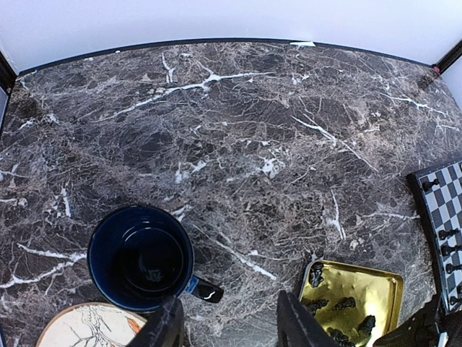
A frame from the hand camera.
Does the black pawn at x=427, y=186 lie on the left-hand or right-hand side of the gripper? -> right
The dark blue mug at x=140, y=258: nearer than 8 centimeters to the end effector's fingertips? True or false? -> false
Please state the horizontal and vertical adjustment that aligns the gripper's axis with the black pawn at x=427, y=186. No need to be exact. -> right 36 centimeters and down 7 centimeters
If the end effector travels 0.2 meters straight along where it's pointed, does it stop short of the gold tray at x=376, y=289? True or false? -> false
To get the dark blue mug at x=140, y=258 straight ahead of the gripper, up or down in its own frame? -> down
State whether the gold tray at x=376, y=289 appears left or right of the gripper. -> right
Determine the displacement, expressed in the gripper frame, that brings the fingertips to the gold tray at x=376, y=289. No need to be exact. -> right 21 centimeters, down 18 centimeters and forward 13 centimeters
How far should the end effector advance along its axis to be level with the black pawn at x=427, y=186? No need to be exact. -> 24 centimeters
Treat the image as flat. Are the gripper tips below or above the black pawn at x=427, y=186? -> below
